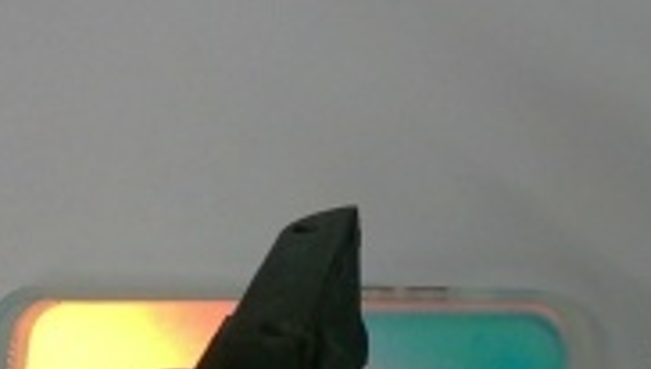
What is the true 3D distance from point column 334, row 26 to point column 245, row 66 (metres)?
0.027 metres
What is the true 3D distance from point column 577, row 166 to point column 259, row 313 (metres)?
0.132 metres
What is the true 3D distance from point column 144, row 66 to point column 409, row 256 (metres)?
0.094 metres
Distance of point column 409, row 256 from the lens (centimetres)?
19.5 centimetres
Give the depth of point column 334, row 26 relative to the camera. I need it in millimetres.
218 millimetres
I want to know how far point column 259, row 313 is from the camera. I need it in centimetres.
8.0 centimetres
